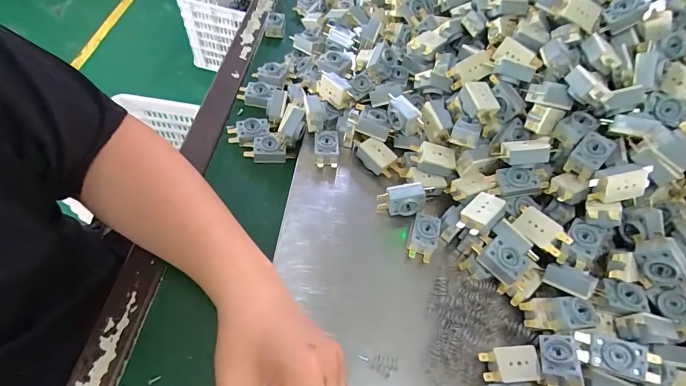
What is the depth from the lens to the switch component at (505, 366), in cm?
30.9
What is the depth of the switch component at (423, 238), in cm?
37.2
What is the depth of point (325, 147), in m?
0.40
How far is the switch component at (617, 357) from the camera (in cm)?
30.0
